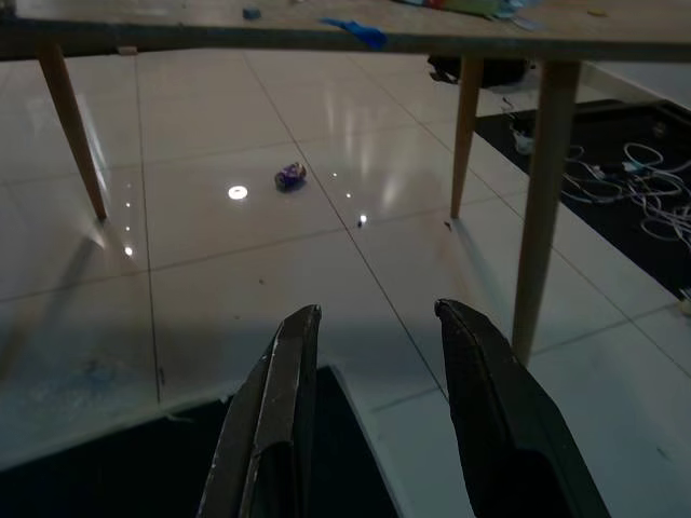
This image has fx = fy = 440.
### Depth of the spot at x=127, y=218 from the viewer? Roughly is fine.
126 cm

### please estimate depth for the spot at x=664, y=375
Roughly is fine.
100 cm

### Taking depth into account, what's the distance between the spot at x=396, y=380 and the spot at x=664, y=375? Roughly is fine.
62 cm

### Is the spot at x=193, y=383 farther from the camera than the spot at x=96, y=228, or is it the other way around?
the spot at x=96, y=228

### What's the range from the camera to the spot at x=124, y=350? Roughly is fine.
94 cm

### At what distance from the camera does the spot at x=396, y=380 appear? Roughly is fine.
94 cm

